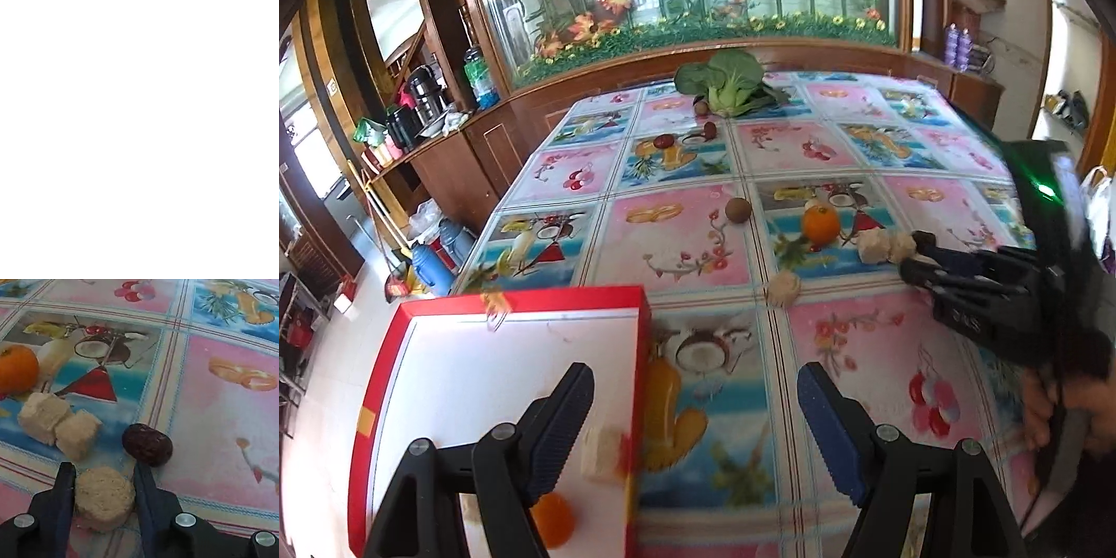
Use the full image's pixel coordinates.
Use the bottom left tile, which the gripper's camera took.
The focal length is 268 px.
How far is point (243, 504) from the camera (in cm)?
11.4
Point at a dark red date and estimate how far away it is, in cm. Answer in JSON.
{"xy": [147, 445], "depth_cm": 12.5}
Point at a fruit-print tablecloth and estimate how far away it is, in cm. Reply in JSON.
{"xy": [236, 437], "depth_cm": 14.0}
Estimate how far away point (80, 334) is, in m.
0.20
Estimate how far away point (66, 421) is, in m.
0.13
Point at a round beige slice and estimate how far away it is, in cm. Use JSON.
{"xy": [105, 505], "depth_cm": 10.4}
